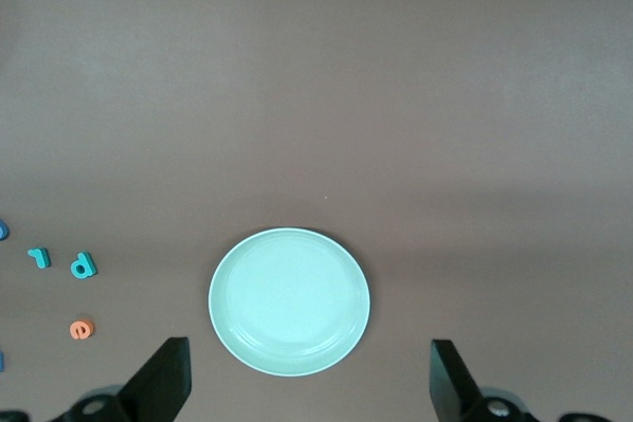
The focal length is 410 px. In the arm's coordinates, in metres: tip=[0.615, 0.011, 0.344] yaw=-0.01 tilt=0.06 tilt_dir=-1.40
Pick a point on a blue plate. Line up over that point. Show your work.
Blue plate: pixel (288, 290)
Going straight down, the gripper lands at: (326, 200)
Error right in the image ≈ -0.050 m
Error up in the image ≈ -0.117 m
Image right, in the arm's axes = (cos(yaw), sin(yaw)) = (cos(-0.01), sin(-0.01)) = (1.000, -0.010)
Image up, in the arm's axes = (-sin(yaw), cos(yaw)) = (0.010, 1.000)
Move = error right * image right + error up * image up = -0.050 * (1.000, -0.010) + (-0.117) * (0.010, 1.000) = (-0.051, -0.117) m
New position = tip + move = (0.615, 0.011) + (-0.051, -0.117) = (0.564, -0.106) m
Distance to move = sqrt((-0.051)^2 + (-0.117)^2) = 0.128 m
Lined up before moving (within 0.02 m)? 0.128 >= 0.02, so no
